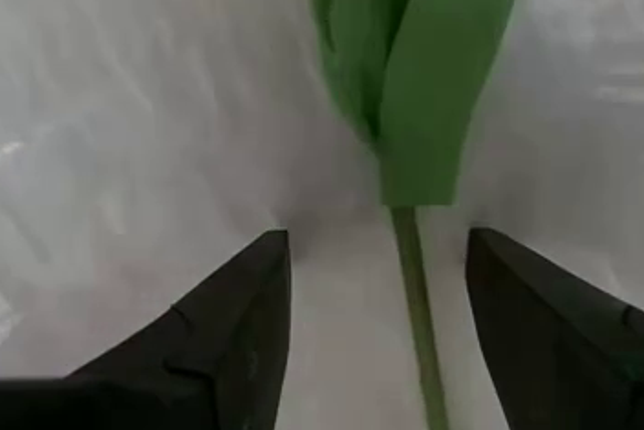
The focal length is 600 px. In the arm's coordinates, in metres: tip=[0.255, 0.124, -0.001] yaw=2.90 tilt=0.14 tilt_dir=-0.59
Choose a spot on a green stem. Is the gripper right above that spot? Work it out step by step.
Green stem: pixel (403, 215)
Spot straight below the gripper: (380, 248)
Offset right in the image ≈ 0.004 m
Offset up in the image ≈ 0.007 m
Image right, in the arm's axes = (cos(yaw), sin(yaw)) = (cos(2.90), sin(2.90)) = (-0.971, 0.239)
Image up, in the arm's axes = (-sin(yaw), cos(yaw)) = (-0.239, -0.971)
Move = offset right · image right + offset up · image up = 0.004 · (-0.971, 0.239) + 0.007 · (-0.239, -0.971) = (-0.006, -0.006) m
Goal = tip + move = (0.255, 0.124) + (-0.006, -0.006) = (0.249, 0.118) m
Distance to move = √((-0.006)² + (-0.006)²) = 0.008 m
Lined up (within 0.02 m)? 0.008 < 0.02, so yes
